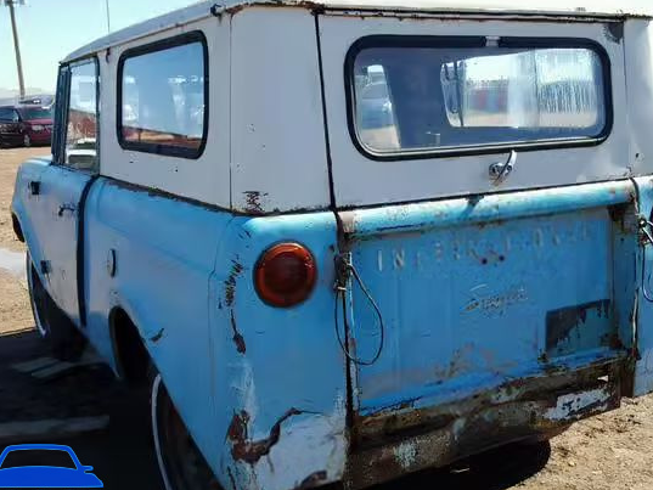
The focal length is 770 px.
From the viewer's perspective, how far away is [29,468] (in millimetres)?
3704

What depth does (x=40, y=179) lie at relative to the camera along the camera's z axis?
4.65 meters

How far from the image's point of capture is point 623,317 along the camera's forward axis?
297cm

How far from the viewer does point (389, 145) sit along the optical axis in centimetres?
259

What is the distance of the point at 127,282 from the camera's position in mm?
3154

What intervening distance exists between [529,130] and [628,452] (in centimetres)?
180

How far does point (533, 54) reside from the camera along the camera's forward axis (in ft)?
9.59

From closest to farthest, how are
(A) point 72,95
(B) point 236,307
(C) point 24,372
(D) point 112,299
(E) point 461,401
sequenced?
1. (B) point 236,307
2. (E) point 461,401
3. (D) point 112,299
4. (A) point 72,95
5. (C) point 24,372

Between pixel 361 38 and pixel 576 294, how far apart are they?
127 cm

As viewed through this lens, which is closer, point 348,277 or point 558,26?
point 348,277

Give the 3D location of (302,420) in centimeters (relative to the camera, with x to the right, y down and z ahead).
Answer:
(-8, 55, 243)

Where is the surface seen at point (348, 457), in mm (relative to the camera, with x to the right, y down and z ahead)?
(72, 702, 2521)

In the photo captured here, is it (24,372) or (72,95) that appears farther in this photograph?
(24,372)

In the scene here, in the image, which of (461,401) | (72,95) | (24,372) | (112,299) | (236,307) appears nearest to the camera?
(236,307)

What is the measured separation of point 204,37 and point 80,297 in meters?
1.86

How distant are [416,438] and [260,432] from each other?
22.5 inches

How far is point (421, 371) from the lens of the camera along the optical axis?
2644 mm

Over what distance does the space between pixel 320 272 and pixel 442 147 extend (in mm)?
664

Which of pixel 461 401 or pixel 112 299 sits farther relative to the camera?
pixel 112 299

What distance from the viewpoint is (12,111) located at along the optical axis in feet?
85.4

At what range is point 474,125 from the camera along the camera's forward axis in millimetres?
3014

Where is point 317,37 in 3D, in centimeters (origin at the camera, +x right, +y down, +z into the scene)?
(-3, -65, 241)

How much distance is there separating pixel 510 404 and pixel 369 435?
0.57 metres
